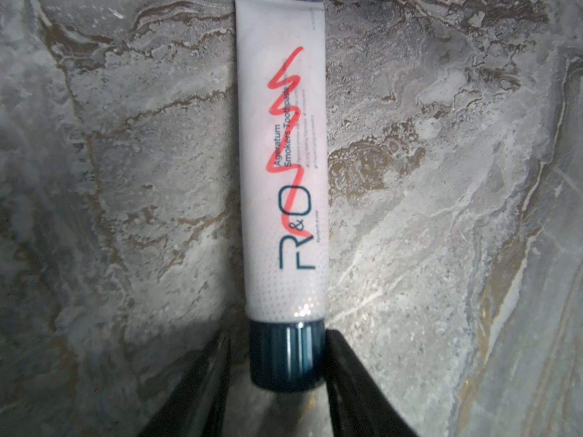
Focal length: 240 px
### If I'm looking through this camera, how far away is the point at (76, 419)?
Approx. 0.086 metres.

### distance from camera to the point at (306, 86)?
Approx. 0.101 metres.

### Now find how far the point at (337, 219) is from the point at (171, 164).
Approx. 0.080 metres.

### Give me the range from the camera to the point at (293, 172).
Approx. 0.093 metres.

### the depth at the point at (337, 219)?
Approx. 0.119 metres.

